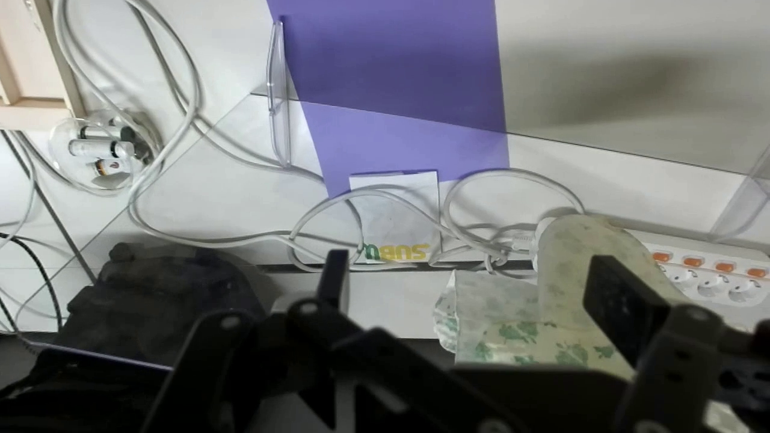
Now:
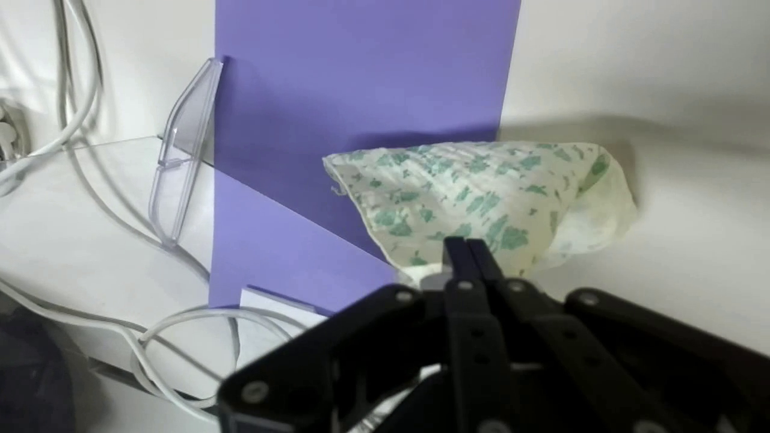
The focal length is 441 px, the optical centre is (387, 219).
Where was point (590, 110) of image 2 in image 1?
out of view
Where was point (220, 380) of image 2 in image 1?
[355, 246]
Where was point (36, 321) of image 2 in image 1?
[211, 253]
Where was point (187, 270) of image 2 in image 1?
[306, 180]
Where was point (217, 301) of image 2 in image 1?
[334, 192]
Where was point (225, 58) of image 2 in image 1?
[281, 17]
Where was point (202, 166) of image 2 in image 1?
[290, 103]
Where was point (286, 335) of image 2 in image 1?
[393, 196]
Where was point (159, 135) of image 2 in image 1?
[252, 93]
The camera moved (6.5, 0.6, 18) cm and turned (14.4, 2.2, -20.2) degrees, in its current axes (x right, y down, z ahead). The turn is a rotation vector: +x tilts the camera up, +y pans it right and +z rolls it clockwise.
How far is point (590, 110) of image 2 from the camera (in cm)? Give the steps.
Same point in image 1: out of view, so can't triangulate
Depth: about 33.7 cm
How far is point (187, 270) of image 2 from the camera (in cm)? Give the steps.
Same point in image 1: (306, 180)
Lens distortion: small
Corrected for the turn = (306, 180) rotated by (-14.4, -2.2, 20.2) degrees = (288, 260)
Disparity in x = 288 - 187 = 101 px
Pixels from centre = 288 - 387 = -99 px
Depth = (focal length * move right - pixels from centre * move ahead) / disparity = (441 * 6.5 - (-99) * 18) / 101 = (2866.5 - (-1782)) / 101 = 4648.5 / 101 = 46.0 cm
